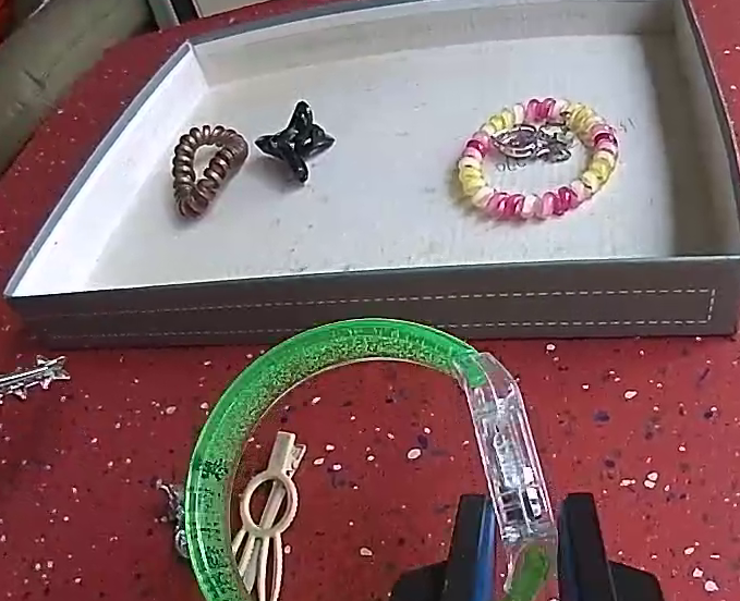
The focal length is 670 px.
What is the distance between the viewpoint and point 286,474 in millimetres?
199

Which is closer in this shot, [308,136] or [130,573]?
[130,573]

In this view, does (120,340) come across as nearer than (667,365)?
No

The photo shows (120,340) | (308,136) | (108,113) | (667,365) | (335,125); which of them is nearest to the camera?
(667,365)

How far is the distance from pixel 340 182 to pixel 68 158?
24.7 centimetres

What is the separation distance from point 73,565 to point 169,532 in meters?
0.04

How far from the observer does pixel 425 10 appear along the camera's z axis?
345mm

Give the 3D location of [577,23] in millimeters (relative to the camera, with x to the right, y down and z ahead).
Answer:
(104, -151, 326)

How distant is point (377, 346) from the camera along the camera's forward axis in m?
0.14

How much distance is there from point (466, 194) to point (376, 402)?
9.0 cm

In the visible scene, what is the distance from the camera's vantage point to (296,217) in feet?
0.94

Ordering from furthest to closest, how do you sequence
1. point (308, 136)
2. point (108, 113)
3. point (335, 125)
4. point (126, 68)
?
point (126, 68)
point (108, 113)
point (335, 125)
point (308, 136)

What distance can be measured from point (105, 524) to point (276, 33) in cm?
28.5

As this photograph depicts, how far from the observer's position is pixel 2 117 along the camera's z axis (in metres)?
0.85

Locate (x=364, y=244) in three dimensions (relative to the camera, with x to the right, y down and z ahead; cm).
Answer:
(-0.2, -2.2, 26.1)

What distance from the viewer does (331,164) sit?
30.3 centimetres

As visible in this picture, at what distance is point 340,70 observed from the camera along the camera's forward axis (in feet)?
1.21

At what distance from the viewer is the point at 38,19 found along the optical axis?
953mm

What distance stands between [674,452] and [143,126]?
319 mm

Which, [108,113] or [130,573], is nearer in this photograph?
[130,573]

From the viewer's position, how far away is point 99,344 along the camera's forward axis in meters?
0.27

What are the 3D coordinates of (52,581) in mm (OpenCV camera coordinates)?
(-120, 96, 208)

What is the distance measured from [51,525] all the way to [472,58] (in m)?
0.30
